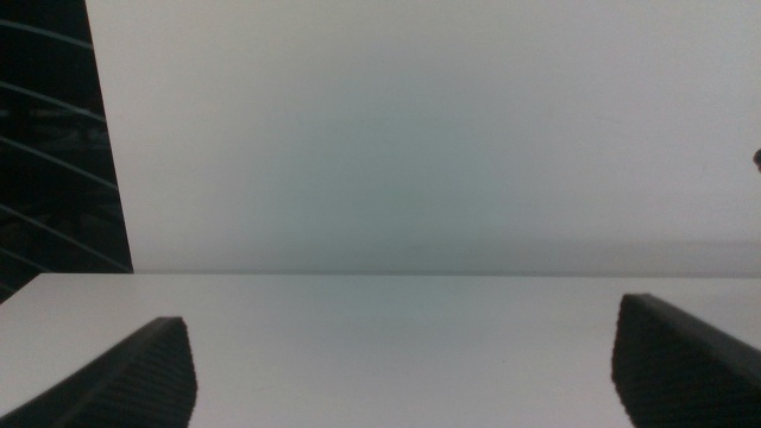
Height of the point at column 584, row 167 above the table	11.6cm.
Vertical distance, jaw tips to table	21.5cm.
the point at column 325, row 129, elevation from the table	15.9cm.
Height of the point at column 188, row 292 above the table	0.0cm.
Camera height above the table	28.7cm.
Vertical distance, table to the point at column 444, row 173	10.7cm.
